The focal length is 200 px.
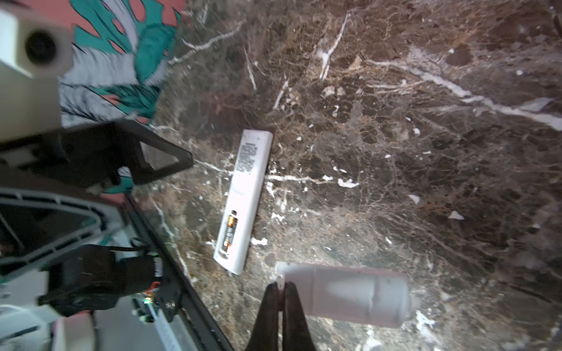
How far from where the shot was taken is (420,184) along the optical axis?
0.164 m

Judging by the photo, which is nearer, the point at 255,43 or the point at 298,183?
the point at 298,183

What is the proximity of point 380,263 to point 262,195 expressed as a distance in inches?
6.08

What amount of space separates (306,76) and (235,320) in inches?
12.48

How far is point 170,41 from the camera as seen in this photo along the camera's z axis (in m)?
0.550

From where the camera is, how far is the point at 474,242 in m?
0.141

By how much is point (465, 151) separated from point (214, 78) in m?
0.381

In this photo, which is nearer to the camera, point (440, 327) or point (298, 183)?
point (440, 327)

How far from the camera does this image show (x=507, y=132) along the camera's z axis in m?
0.138

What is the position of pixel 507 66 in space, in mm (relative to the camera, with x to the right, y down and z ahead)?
(165, -79, 142)

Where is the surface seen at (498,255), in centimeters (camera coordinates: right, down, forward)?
(15.0, 4.7, 13.4)

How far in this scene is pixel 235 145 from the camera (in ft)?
1.032

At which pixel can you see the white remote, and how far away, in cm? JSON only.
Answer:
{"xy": [246, 194], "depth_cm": 25.9}

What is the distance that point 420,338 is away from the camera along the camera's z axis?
15.2 cm

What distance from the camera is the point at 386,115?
7.34 inches

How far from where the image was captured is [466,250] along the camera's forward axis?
0.143 metres

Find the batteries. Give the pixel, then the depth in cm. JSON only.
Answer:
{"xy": [230, 232], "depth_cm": 27.0}

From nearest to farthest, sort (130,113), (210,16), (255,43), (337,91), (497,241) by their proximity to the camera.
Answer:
(497,241)
(337,91)
(255,43)
(210,16)
(130,113)

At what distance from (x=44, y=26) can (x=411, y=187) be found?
284 millimetres
